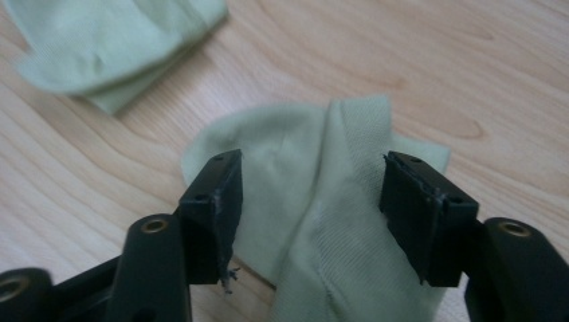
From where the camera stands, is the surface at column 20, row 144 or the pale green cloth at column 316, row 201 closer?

the pale green cloth at column 316, row 201

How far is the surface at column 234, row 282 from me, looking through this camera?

10.0 centimeters

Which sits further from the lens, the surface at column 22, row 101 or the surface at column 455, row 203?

the surface at column 22, row 101

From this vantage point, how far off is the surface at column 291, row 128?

10.3 centimeters

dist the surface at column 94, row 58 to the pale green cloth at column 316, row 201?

11.0 centimeters

